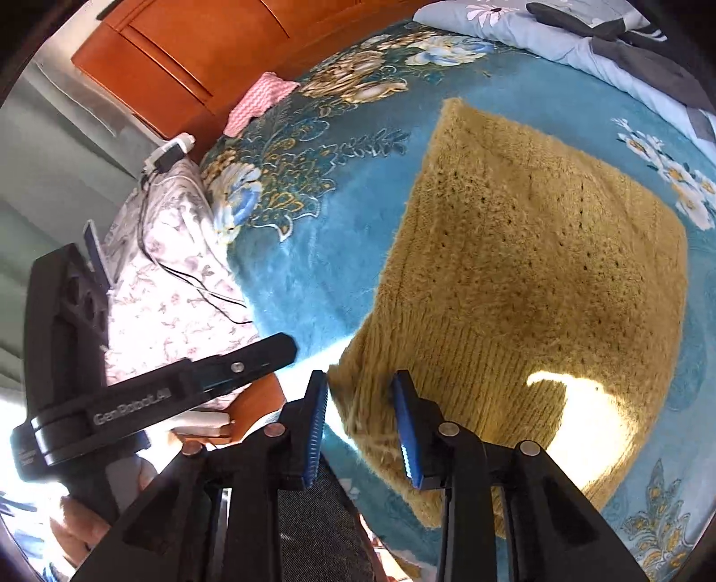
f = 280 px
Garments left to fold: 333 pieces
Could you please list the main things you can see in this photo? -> I can see a mustard-yellow knitted garment, a blue floral bedspread, a pale blue duvet, a small pink checked cloth, a pale floral cloth, dark cables, a grey curtain, a wooden headboard and a black gripper.
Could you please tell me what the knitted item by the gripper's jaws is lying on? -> On the flowered bed cover
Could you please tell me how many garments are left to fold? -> There are 333 pieces left to fold.
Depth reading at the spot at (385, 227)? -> 24.9 cm
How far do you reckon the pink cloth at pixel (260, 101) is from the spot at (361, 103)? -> 31.6 cm
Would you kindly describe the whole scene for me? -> A black gripper is held over a bed, with its two jaws at the edge of a yellowish knitted garment. The bed has a blue flowered cover, with folded bedding at the top right and reddish-brown wood at the top left. Bright patches of light fall on the garment and the bed, and a curtain hangs on the left.
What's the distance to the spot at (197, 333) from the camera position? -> 53.8 cm
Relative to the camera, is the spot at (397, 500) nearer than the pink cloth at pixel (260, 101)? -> yep
